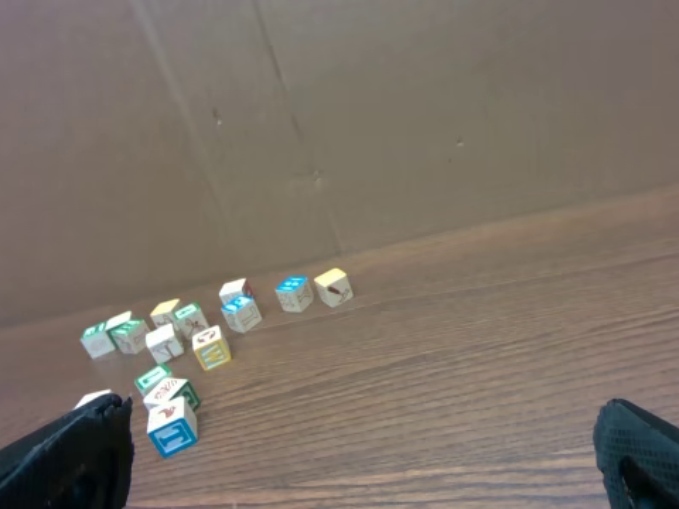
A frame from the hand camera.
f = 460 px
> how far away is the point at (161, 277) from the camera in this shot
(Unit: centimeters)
Its depth is about 74.8 cm.
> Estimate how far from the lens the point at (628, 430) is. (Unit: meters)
0.080 m.
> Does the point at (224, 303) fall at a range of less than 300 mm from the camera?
no
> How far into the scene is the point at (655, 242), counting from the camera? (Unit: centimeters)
Maybe 43.7 cm.
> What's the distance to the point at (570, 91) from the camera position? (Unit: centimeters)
51.4 cm from the camera.
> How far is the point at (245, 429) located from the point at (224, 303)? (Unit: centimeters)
Somewhere around 22.1 cm.
